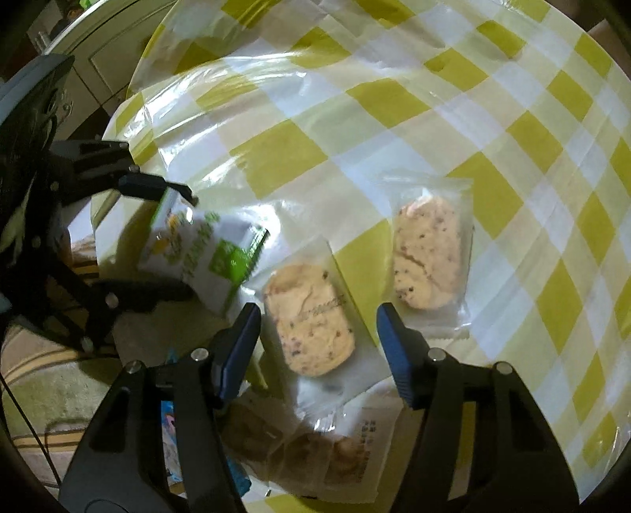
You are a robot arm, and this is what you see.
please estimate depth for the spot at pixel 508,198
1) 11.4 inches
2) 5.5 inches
2) 5.5 inches
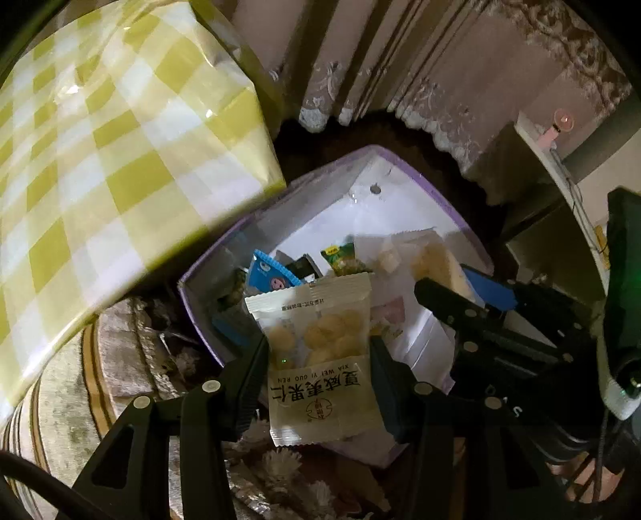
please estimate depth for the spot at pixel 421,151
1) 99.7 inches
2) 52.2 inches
2) 52.2 inches
